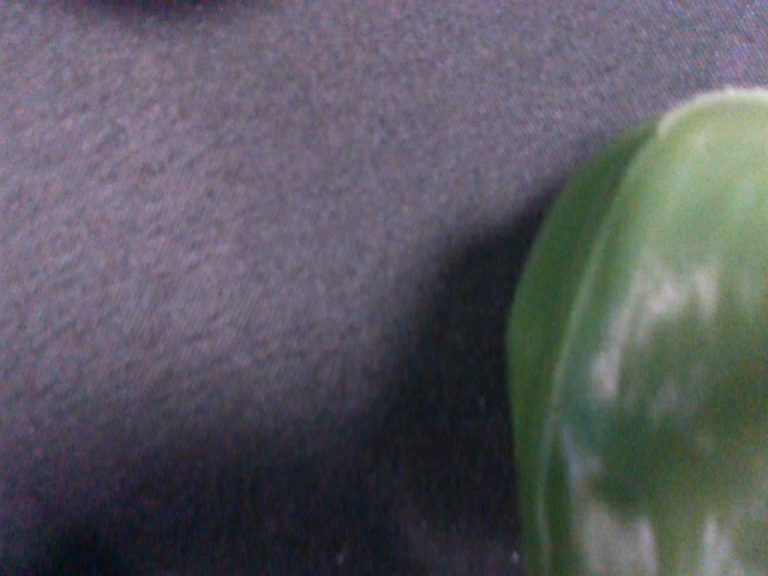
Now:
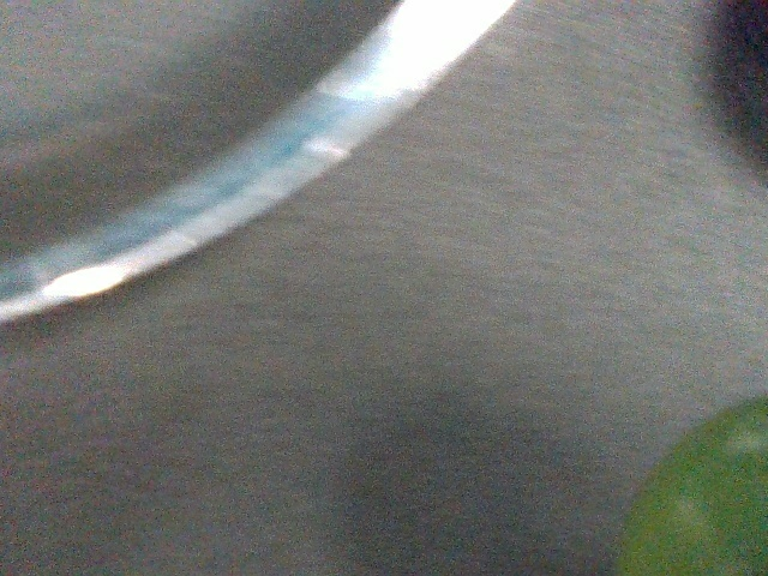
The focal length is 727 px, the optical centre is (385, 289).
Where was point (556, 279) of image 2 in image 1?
out of view
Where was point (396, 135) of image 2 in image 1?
out of view
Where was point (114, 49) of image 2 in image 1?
out of view
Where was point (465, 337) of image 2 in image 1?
out of view
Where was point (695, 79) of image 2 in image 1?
out of view
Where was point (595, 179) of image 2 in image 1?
out of view
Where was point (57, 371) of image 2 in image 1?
out of view
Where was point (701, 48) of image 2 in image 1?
out of view
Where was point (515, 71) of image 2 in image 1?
out of view
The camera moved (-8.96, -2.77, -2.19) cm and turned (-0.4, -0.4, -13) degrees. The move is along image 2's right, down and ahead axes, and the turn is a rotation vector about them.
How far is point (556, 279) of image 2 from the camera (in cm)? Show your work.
Match in image 1: out of view, so can't triangulate
Depth by eye ≈ 11.3 cm
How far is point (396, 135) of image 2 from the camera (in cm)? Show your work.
Match in image 1: out of view, so can't triangulate
Depth by eye ≈ 11.3 cm
